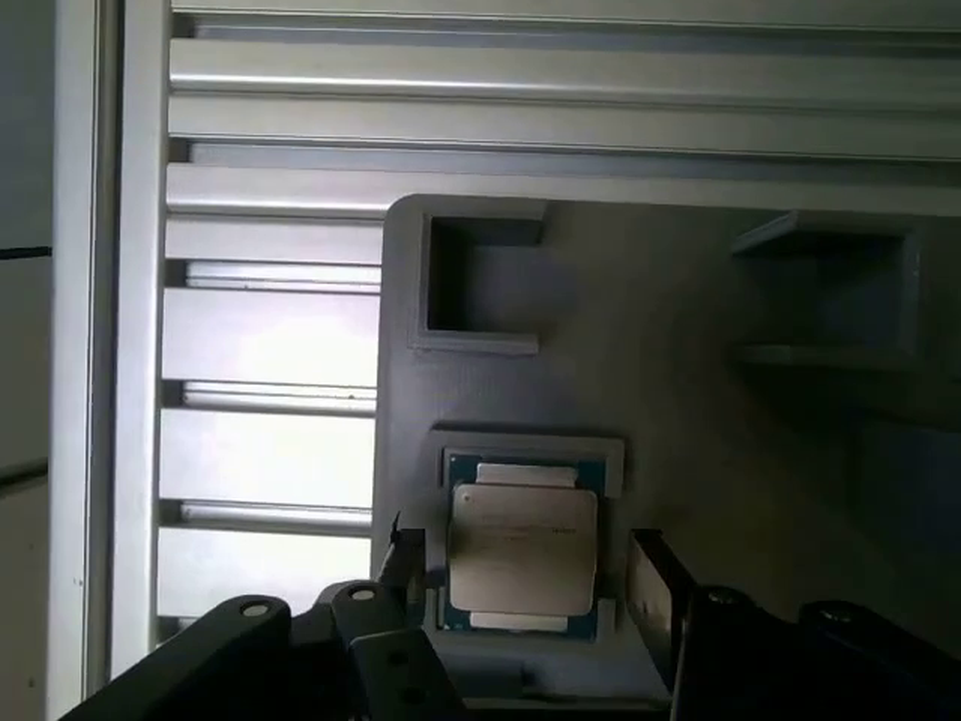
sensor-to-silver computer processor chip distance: 17.1 centimeters.
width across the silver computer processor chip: 4.2 centimeters.
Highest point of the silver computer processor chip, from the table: 2.2 centimeters.
